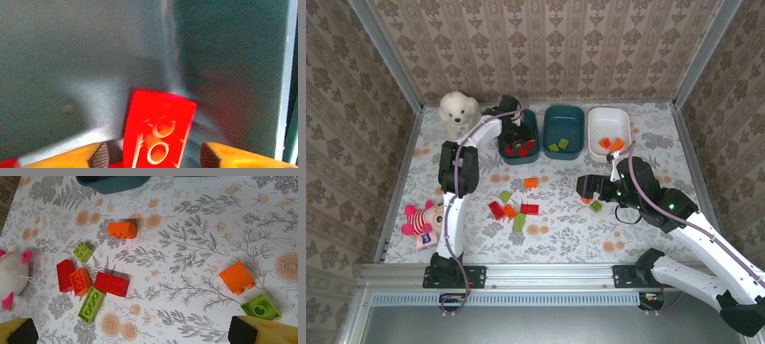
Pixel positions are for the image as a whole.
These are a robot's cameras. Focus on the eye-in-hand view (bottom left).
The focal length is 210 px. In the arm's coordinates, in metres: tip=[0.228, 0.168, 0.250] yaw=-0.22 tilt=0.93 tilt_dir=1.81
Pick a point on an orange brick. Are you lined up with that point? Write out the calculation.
Orange brick: at (237, 277)
Going straight down, the gripper lands at: (219, 325)
Gap right in the image ~ 0.035 m
Gap up in the image ~ 0.057 m
Image right, in the arm's axes = (cos(yaw), sin(yaw)) = (cos(-0.22), sin(-0.22)) = (0.976, -0.218)
Image up, in the arm's axes = (-sin(yaw), cos(yaw)) = (0.218, 0.976)
Move = gap right * image right + gap up * image up = 0.035 * (0.976, -0.218) + 0.057 * (0.218, 0.976) = (0.047, 0.048) m
New position = tip + move = (0.228, 0.168) + (0.047, 0.048) = (0.275, 0.216) m
Length of the move = sqrt(0.047**2 + 0.048**2) = 0.067 m
Lined up (within 0.02 m)? 0.067 >= 0.02, so no
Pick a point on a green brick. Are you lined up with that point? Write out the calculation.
Green brick: at (260, 307)
Going straight down, the gripper lands at: (219, 325)
Gap right in the image ~ 0.053 m
Gap up in the image ~ 0.019 m
Image right, in the arm's axes = (cos(yaw), sin(yaw)) = (cos(-0.22), sin(-0.22)) = (0.976, -0.218)
Image up, in the arm's axes = (-sin(yaw), cos(yaw)) = (0.218, 0.976)
Move = gap right * image right + gap up * image up = 0.053 * (0.976, -0.218) + 0.019 * (0.218, 0.976) = (0.056, 0.007) m
New position = tip + move = (0.228, 0.168) + (0.056, 0.007) = (0.284, 0.175) m
Length of the move = sqrt(0.056**2 + 0.007**2) = 0.056 m
Lined up (within 0.02 m)? 0.056 >= 0.02, so no
